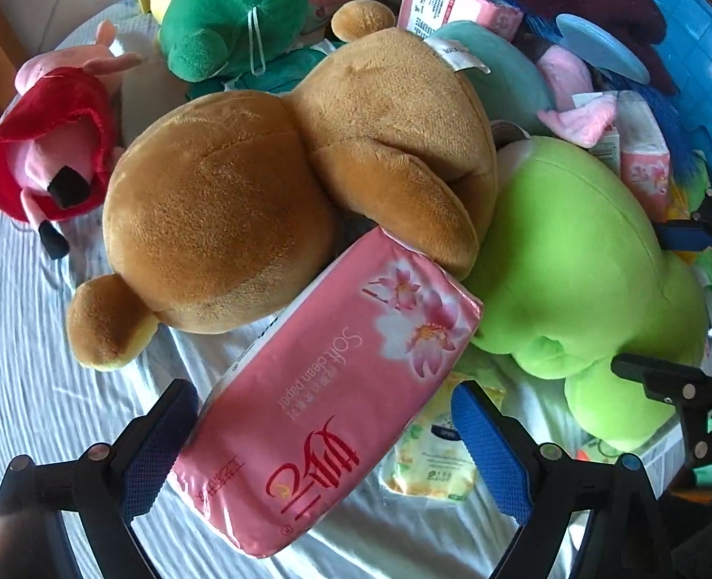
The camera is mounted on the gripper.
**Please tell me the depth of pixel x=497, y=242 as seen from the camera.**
13.6 centimeters

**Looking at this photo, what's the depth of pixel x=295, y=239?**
9.9 centimeters

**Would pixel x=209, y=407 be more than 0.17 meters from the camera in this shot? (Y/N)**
N

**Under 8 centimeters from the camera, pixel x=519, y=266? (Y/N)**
N

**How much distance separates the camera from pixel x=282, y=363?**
9.3 centimeters

